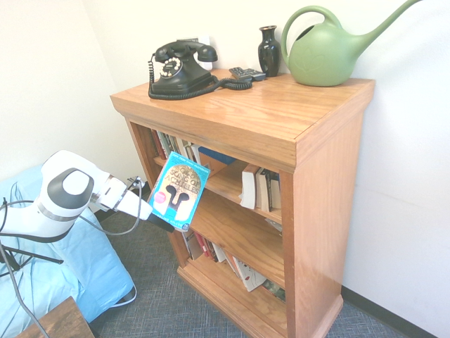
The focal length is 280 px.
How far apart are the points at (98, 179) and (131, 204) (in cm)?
10.8
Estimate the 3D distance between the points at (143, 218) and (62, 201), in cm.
17.6
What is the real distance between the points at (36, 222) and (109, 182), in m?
0.170
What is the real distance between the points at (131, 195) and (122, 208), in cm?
3.6
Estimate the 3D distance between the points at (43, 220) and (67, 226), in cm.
5.2
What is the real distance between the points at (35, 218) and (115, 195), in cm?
16.7
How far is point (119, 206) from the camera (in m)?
0.645
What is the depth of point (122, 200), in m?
0.651
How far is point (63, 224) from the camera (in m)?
0.610
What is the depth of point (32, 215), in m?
0.599
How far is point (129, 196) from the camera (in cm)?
65.4
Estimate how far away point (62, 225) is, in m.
0.610
